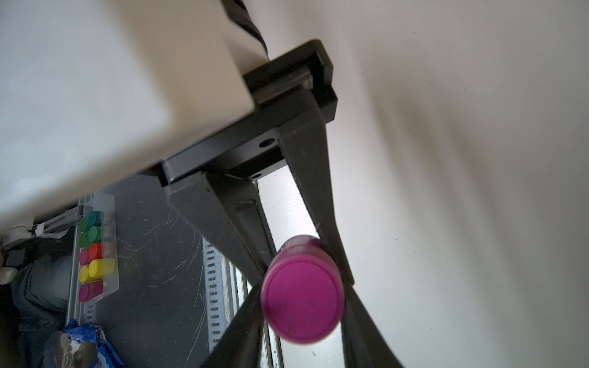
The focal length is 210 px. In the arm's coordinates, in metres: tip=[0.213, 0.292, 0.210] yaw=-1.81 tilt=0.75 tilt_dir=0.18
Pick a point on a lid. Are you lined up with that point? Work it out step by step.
Lid: pixel (302, 297)
Spot straight below the gripper: (297, 299)
Offset right in the image ≈ 0.007 m
Offset up in the image ≈ 0.005 m
Image right, in the arm's axes = (cos(yaw), sin(yaw)) = (cos(-1.81), sin(-1.81)) = (-0.237, -0.972)
Image up, in the arm's axes = (-sin(yaw), cos(yaw)) = (0.972, -0.237)
Move = offset right × image right + offset up × image up = 0.007 × (-0.237, -0.972) + 0.005 × (0.972, -0.237) = (0.003, -0.008) m
New position = tip + move = (0.213, 0.292) + (0.003, -0.008) = (0.216, 0.284) m
Distance to move = √(0.003² + (-0.008)²) = 0.009 m
Lined up (within 0.02 m)? 0.009 < 0.02, so yes
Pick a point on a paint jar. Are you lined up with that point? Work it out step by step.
Paint jar: pixel (298, 247)
Spot straight below the gripper: (297, 299)
Offset right in the image ≈ 0.004 m
Offset up in the image ≈ 0.023 m
Image right, in the arm's axes = (cos(yaw), sin(yaw)) = (cos(-1.81), sin(-1.81)) = (-0.237, -0.972)
Image up, in the arm's axes = (-sin(yaw), cos(yaw)) = (0.972, -0.237)
Move = offset right × image right + offset up × image up = 0.004 × (-0.237, -0.972) + 0.023 × (0.972, -0.237) = (0.021, -0.009) m
New position = tip + move = (0.213, 0.292) + (0.021, -0.009) = (0.234, 0.283) m
Distance to move = √(0.021² + (-0.009)²) = 0.023 m
Lined up (within 0.02 m)? 0.023 ≥ 0.02, so no
